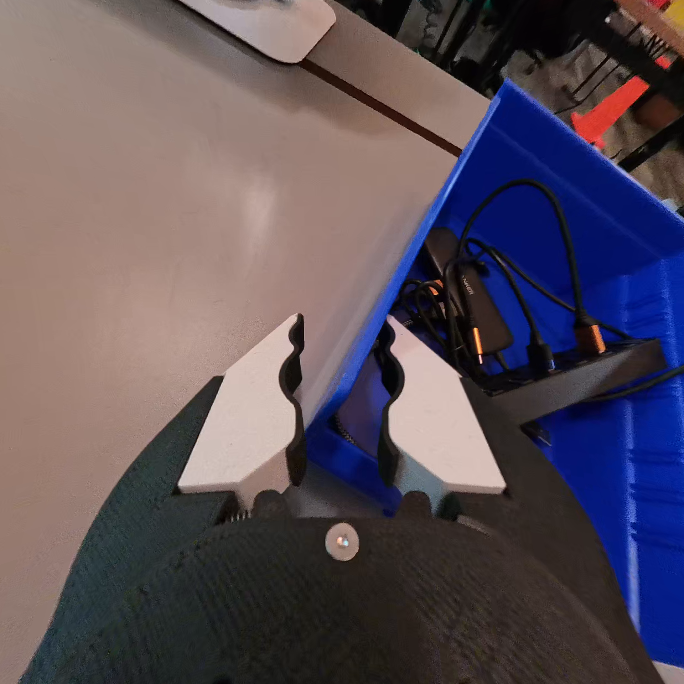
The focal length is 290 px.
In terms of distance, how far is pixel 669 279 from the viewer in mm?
236

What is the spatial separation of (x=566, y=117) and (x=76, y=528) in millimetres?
3757

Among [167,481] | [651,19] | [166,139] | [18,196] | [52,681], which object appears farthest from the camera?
[651,19]

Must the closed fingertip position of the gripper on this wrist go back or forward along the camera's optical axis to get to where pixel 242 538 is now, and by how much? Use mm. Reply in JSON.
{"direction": "back", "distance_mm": 103}

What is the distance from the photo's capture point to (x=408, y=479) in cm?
7.0

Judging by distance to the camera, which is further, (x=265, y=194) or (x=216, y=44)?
(x=216, y=44)

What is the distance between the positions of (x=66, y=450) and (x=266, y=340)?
12.2 centimetres

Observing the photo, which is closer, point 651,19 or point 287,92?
point 287,92

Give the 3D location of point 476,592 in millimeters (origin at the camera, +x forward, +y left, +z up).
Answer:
(44, -21, -38)

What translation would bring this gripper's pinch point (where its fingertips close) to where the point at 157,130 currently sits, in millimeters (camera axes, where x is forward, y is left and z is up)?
(66, 141, 147)

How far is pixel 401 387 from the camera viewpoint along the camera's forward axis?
3.48 inches

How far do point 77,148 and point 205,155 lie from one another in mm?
79

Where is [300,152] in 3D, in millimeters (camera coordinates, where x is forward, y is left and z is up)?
(262, 38, 173)

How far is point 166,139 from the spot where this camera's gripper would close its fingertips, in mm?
205

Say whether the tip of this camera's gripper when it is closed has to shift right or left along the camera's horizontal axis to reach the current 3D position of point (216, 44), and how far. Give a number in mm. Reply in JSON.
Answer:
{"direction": "left", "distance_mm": 119}

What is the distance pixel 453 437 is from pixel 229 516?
5.5 centimetres

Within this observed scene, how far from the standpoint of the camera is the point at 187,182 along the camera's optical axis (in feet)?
0.697

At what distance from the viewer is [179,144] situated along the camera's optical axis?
0.221 m

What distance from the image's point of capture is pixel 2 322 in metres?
0.148

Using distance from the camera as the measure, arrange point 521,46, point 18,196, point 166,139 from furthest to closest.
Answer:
point 521,46 → point 166,139 → point 18,196

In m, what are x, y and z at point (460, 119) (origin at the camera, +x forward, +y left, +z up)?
(0.380, -0.156, 0.294)

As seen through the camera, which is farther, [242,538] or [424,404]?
[424,404]

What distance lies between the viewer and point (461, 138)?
36.6 centimetres

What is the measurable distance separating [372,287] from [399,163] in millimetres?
165

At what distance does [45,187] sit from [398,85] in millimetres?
383

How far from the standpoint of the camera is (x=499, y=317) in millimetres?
235

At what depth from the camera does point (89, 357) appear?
156 mm
